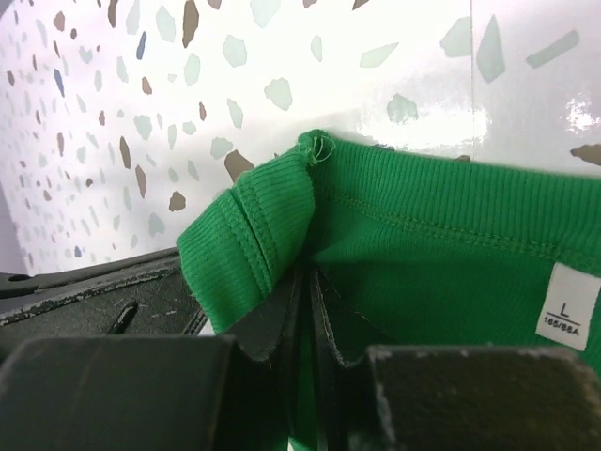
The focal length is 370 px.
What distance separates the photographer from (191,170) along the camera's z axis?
0.636 ft

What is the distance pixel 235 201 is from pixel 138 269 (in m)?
0.041

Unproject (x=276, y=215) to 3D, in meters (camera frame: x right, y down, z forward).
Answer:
(-0.010, -0.005, 0.116)

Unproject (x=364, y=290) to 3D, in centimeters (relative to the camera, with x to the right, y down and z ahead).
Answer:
(2.0, 2.1, 13.3)

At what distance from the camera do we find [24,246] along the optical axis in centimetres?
48.5

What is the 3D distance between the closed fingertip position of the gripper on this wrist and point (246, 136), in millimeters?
65

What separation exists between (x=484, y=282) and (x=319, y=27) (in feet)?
0.320

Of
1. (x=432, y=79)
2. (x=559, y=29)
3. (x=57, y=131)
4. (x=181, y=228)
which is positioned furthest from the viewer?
(x=57, y=131)

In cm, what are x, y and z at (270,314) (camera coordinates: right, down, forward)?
(-0.9, 2.1, 9.3)

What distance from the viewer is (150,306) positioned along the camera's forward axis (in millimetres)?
124

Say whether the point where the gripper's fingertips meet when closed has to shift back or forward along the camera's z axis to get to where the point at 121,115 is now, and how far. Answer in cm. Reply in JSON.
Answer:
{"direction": "forward", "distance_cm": 7.8}

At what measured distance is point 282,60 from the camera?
0.138 metres

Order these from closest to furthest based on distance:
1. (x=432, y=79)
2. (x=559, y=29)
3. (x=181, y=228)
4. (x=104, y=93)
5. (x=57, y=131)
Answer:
(x=559, y=29)
(x=432, y=79)
(x=181, y=228)
(x=104, y=93)
(x=57, y=131)

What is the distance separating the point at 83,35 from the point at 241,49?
155 mm

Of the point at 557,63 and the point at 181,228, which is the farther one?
the point at 181,228

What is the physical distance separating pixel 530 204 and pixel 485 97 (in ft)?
0.101

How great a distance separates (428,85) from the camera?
0.349 feet

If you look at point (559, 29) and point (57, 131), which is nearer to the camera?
point (559, 29)

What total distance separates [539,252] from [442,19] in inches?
2.65

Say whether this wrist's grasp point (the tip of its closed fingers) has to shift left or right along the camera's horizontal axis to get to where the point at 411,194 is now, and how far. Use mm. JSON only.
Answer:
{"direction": "right", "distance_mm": 33}

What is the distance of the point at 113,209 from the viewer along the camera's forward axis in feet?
0.888

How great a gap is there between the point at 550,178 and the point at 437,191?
2.8cm

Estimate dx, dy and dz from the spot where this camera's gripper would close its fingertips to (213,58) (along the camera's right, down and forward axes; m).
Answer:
(-0.040, -0.094, 0.012)

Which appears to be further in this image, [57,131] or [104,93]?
[57,131]

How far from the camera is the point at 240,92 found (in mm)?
156

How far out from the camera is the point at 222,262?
0.372 feet

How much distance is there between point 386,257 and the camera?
122mm
